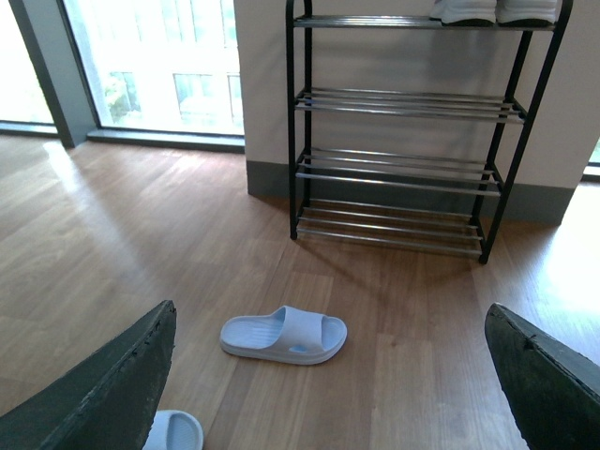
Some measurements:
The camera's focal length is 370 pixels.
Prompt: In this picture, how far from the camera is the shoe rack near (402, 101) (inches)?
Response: 37.7 inches

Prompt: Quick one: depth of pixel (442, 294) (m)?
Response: 0.839 meters

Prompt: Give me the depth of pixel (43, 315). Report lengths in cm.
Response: 79.3 centimeters

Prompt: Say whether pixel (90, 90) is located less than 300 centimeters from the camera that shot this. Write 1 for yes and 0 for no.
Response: 1

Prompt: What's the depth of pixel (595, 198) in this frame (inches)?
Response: 49.1 inches

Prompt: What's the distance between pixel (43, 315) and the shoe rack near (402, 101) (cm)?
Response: 97.7 centimeters

